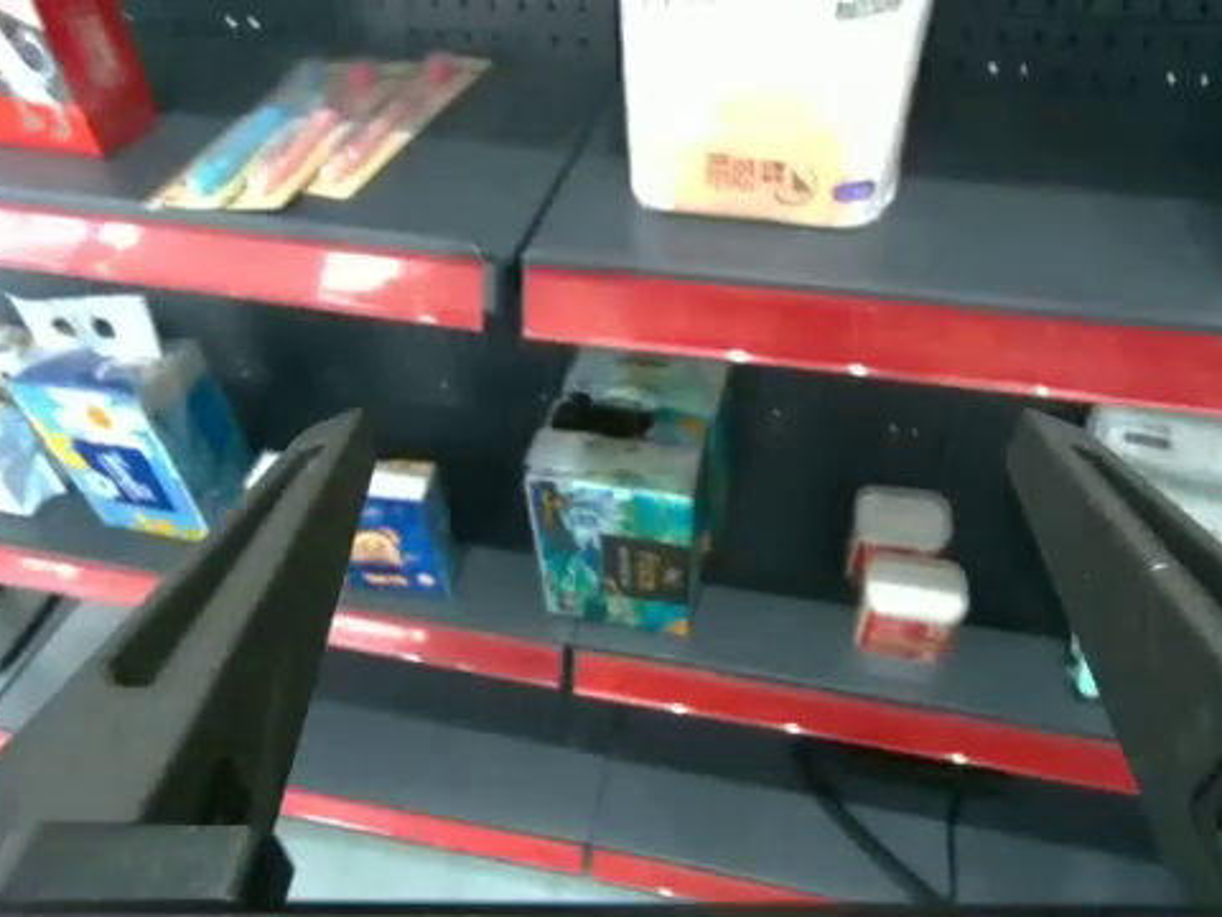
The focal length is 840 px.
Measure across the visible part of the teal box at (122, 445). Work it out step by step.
True size: about 16.1 cm
Edge pixels: (73, 480), (213, 383)
Size in the image = sqrt((213 - 73)^2 + (480 - 383)^2) = 170 px
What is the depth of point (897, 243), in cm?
47.7
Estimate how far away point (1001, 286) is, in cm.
44.4
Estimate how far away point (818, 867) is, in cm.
93.5
